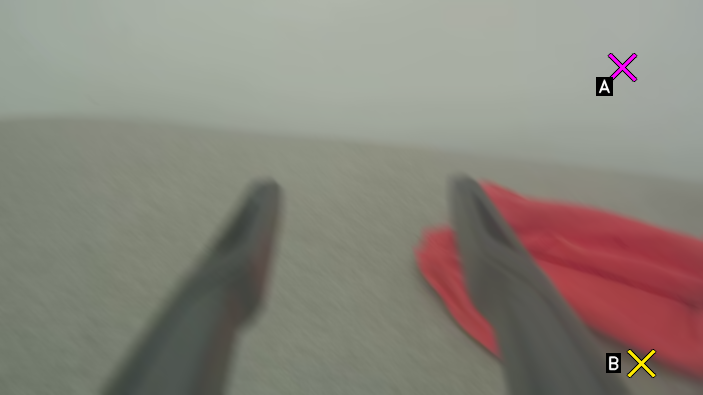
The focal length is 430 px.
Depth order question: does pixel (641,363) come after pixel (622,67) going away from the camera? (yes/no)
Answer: No.
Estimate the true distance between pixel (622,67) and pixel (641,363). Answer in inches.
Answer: 18.4
